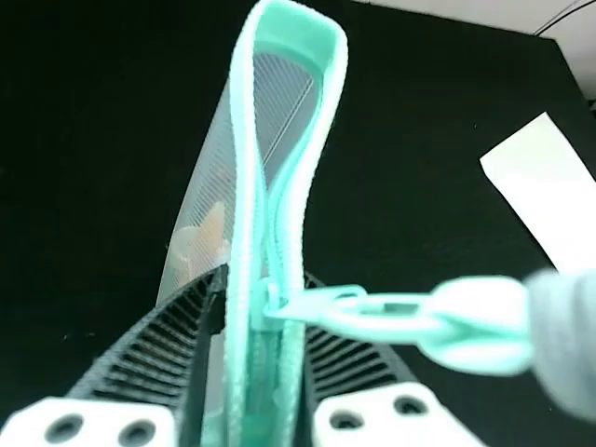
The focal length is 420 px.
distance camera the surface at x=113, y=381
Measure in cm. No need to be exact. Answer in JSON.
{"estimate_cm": 8}
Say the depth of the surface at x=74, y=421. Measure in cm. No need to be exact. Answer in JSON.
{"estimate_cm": 7}
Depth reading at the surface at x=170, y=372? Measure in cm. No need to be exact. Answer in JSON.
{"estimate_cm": 9}
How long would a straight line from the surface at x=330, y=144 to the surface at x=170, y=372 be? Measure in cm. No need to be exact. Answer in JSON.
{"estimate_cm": 32}
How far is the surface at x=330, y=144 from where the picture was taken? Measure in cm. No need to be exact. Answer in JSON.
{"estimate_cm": 38}
